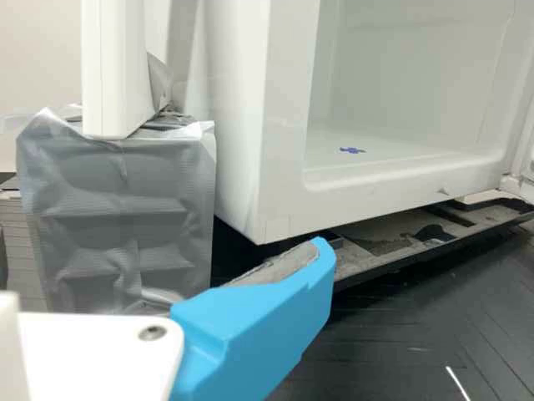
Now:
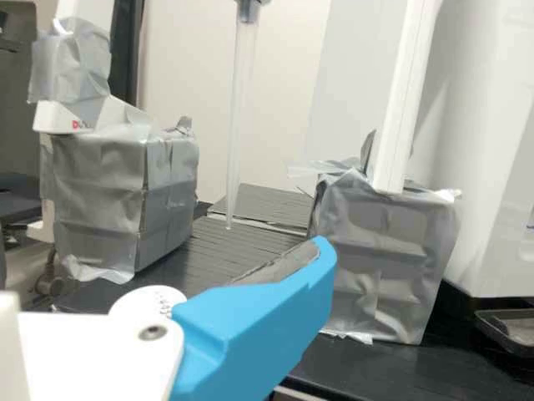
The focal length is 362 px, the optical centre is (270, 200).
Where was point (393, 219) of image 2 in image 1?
[129, 172]
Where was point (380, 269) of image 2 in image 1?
[133, 238]
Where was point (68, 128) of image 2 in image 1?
out of view
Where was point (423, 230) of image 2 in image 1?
[173, 179]
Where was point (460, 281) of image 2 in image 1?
[245, 228]
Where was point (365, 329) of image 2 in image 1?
[136, 313]
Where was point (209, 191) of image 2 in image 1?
hidden
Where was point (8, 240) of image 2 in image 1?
out of view
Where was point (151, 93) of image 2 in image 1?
out of view
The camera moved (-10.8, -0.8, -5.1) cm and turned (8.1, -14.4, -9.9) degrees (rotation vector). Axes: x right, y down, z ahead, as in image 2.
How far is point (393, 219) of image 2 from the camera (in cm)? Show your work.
Same point in image 1: (129, 172)
Lens distortion: small
Without the rotation = (129, 172) rotated by (-8.1, 14.4, 9.9) degrees = (228, 209)
Disparity in x = 228 − 393 = -165 px
Pixels from centre = 228 − 270 = -42 px
Depth = (focal length × move right − pixels from centre × move ahead) ÷ disparity = (362 × (-10.8) − (-42) × (-5.1)) ÷ (-165) = (-3909.6 − 214.2) ÷ (-165) = -4123.8 ÷ (-165) = 25.0 cm
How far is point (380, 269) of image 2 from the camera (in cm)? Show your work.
Same point in image 1: (133, 238)
Lens distortion: small
Without the rotation = (133, 238) rotated by (-8.1, 14.4, 9.9) degrees = (219, 271)
Disparity in x = 219 − 380 = -161 px
Pixels from centre = 219 − 270 = -51 px
Depth = (focal length × move right − pixels from centre × move ahead) ÷ disparity = (362 × (-10.8) − (-51) × (-5.1)) ÷ (-161) = (-3909.6 − 260.1) ÷ (-161) = -4169.7 ÷ (-161) = 25.9 cm
